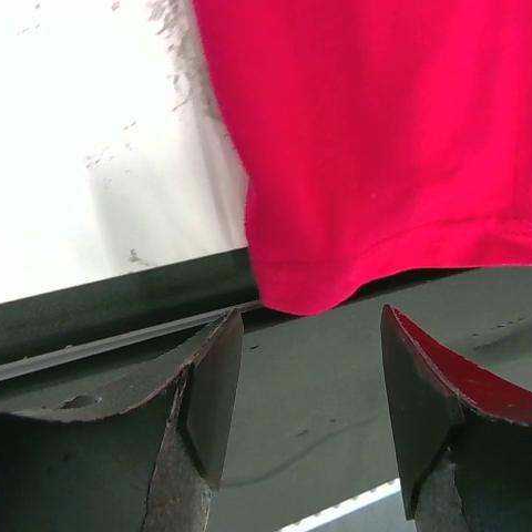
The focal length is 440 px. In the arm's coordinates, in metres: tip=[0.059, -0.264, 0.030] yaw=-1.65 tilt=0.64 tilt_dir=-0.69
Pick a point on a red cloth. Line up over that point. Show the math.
Red cloth: at (411, 133)
Going straight down, the gripper lands at: (292, 304)
Error right in the image: about 0.047 m
Error up in the image: about 0.059 m
Image right, in the arm's axes = (cos(yaw), sin(yaw)) = (cos(-1.65), sin(-1.65)) = (-0.079, -0.997)
Image up, in the arm's axes = (-sin(yaw), cos(yaw)) = (0.997, -0.079)
Move = error right * image right + error up * image up = 0.047 * (-0.079, -0.997) + 0.059 * (0.997, -0.079) = (0.055, -0.052) m
Target = tip + move = (0.059, -0.264) + (0.055, -0.052) = (0.114, -0.316) m
Length of the move = sqrt(0.055^2 + (-0.052)^2) = 0.076 m
Already lined up (within 0.02 m)? 0.076 >= 0.02, so no
